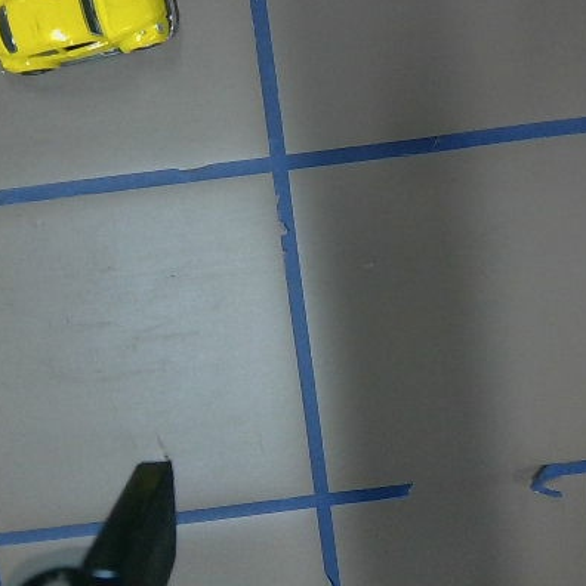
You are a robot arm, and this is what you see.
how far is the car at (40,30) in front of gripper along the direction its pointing 24.7 cm
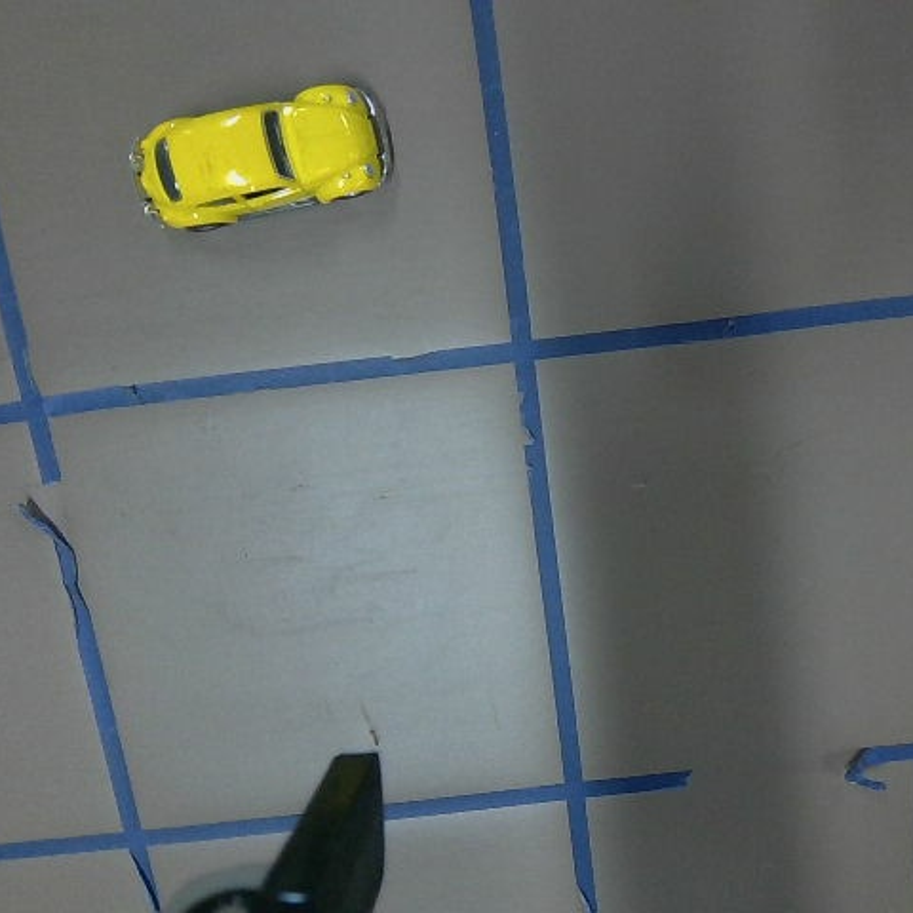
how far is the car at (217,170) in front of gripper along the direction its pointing 24.0 cm
